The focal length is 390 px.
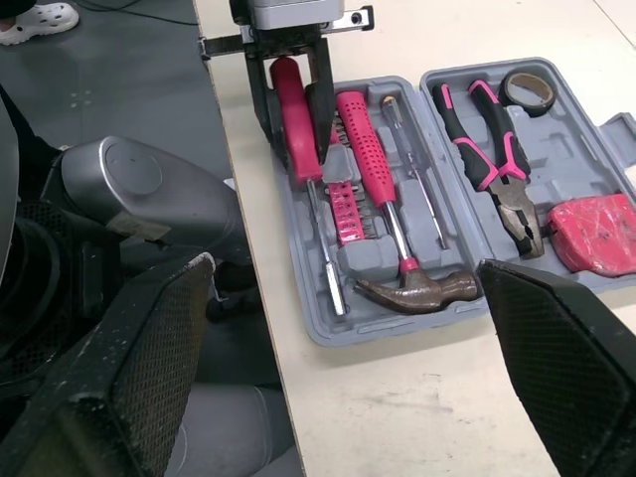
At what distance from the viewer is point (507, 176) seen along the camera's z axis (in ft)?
0.906

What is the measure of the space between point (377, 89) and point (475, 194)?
11.2 centimetres

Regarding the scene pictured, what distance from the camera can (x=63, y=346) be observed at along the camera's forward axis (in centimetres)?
24.5

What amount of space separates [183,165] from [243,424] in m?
0.267

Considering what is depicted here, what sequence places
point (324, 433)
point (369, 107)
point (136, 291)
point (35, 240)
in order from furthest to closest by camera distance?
point (369, 107)
point (35, 240)
point (324, 433)
point (136, 291)

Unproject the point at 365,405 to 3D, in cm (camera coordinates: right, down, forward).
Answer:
(2.7, 9.8, 23.1)

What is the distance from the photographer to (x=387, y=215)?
264 millimetres

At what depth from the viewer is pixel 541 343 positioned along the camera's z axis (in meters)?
0.075

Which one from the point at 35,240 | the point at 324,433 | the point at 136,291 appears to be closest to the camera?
the point at 136,291

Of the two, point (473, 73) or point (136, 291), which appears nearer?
point (136, 291)

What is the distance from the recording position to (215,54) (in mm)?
239

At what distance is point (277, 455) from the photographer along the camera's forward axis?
0.373 m

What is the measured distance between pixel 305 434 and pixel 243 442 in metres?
0.140

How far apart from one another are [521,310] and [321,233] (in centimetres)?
17.9

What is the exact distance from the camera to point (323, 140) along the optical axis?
24.9cm

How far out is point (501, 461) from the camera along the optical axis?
221 mm

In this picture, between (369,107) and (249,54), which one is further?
(369,107)

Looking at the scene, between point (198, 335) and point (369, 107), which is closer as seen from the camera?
point (198, 335)

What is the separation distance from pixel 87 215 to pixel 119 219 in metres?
0.025

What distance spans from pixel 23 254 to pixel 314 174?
0.611 feet

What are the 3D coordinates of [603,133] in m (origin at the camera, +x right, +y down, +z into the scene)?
(0.213, -0.081, 0.287)

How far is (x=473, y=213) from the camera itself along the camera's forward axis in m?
0.261

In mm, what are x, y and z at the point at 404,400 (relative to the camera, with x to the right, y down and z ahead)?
(52, 96, 232)
